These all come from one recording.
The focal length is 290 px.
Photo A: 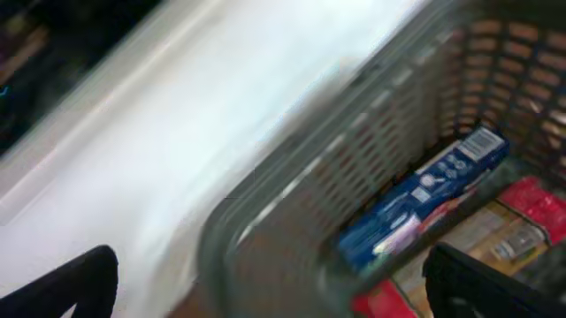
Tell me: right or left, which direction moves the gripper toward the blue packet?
Right
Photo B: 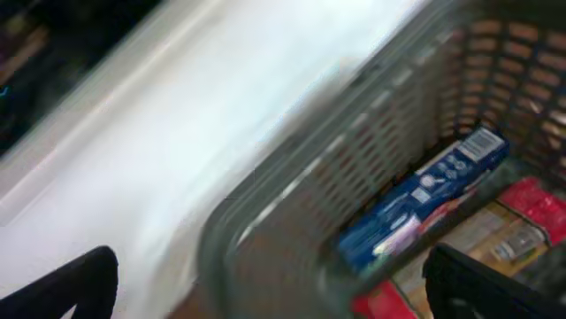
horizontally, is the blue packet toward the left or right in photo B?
Right
